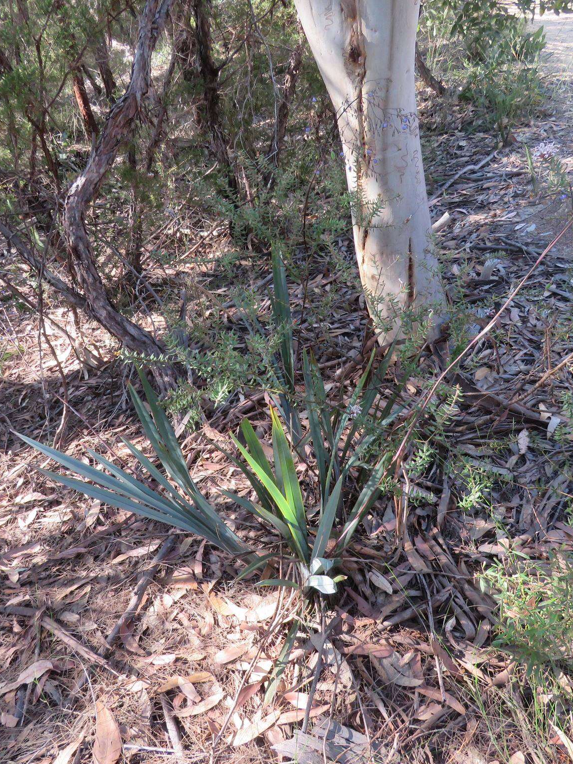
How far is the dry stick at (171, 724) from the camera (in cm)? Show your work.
Opposite edges: (163, 694), (181, 763)
True size ≈ 23.4 cm
Apparent size = sqrt((181 - 163)^2 + (763 - 694)^2) = 71 px
Focal length ≈ 590 px
Depth = focal length * true size / apparent size = 590 * 23.4 / 71 = 194.5 cm
